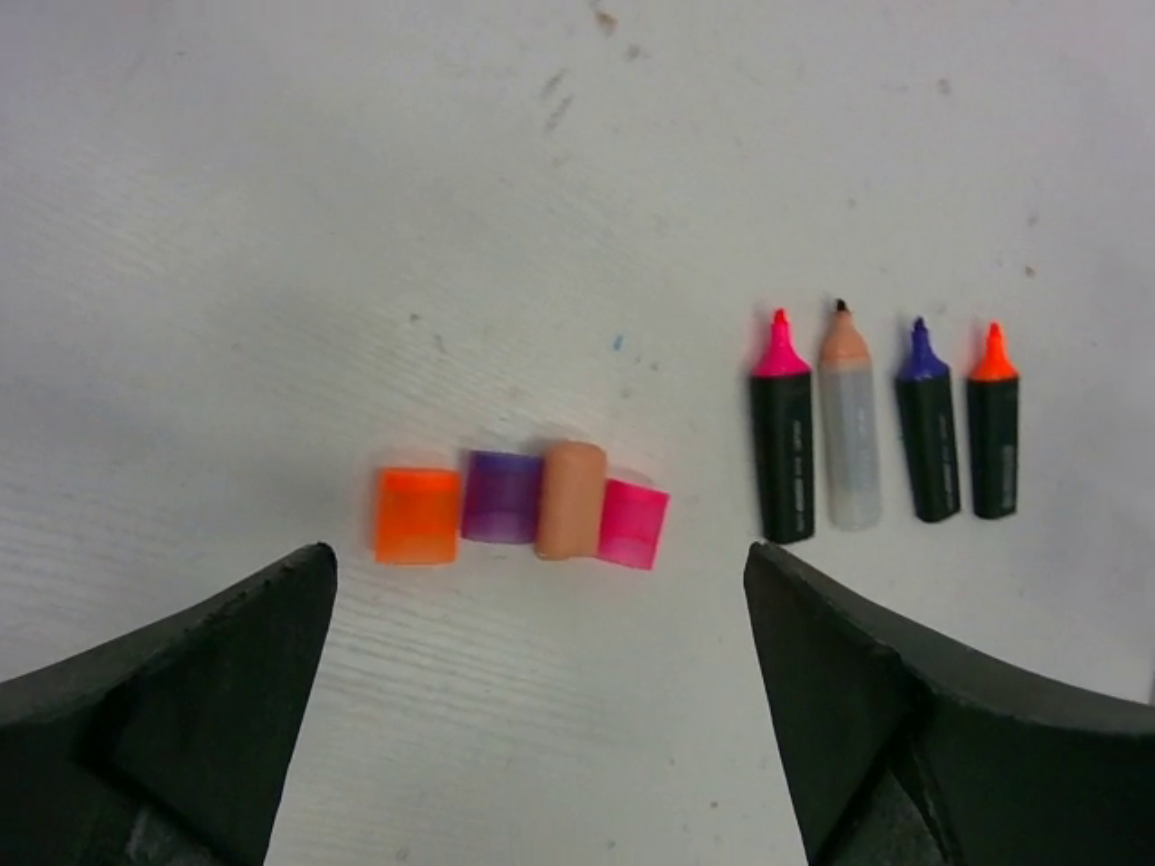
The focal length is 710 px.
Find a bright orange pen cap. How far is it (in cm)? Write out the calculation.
Pixel: (419, 500)
Opposite edges: (414, 563), (420, 468)
Size in pixels = √((420 - 414)² + (563 - 468)²) = 95 px
True size ≈ 3.1 cm
Depth = focal length × true size / size in pixels = 710 × 3.1 / 95 = 23.2 cm
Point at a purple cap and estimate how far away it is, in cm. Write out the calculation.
Pixel: (502, 488)
Opposite edges: (497, 541), (506, 453)
Size in pixels = √((506 - 497)² + (541 - 453)²) = 88 px
True size ≈ 3.0 cm
Depth = focal length × true size / size in pixels = 710 × 3.0 / 88 = 24.2 cm
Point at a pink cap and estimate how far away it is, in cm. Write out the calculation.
Pixel: (632, 513)
Opposite edges: (621, 563), (638, 485)
Size in pixels = √((638 - 621)² + (563 - 485)²) = 80 px
True size ≈ 2.9 cm
Depth = focal length × true size / size in pixels = 710 × 2.9 / 80 = 25.7 cm
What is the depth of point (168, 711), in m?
0.085
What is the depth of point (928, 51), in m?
0.325
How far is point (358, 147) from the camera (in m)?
0.225
